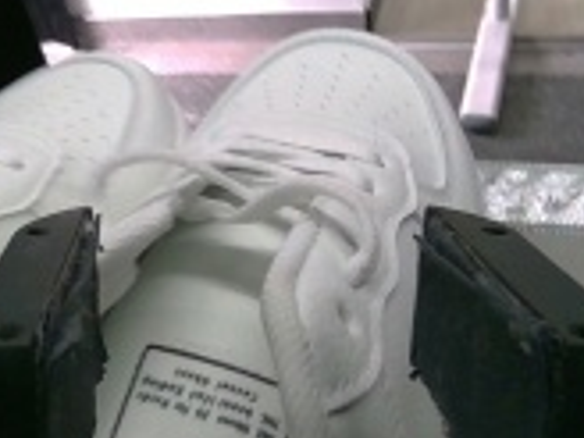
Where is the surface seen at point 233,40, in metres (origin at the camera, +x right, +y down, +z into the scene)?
(-0.147, -0.429, 1.866)

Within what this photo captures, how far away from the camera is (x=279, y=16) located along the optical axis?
1822 mm

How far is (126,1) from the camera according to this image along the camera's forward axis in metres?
1.81

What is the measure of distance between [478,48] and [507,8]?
0.14 m

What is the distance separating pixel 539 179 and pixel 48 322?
23.7 centimetres

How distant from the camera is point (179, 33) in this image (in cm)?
186.3

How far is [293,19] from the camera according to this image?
1.83 meters

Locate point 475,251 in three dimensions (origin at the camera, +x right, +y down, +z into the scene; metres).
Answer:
(0.020, 0.004, 0.088)

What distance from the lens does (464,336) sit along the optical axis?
87mm

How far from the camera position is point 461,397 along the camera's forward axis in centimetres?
9.0

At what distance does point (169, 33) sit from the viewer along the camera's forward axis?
1.86 meters

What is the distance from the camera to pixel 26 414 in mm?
72

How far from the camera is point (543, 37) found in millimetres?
1760

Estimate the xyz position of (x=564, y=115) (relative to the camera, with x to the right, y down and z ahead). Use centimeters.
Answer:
(51.8, -20.0, 157.6)
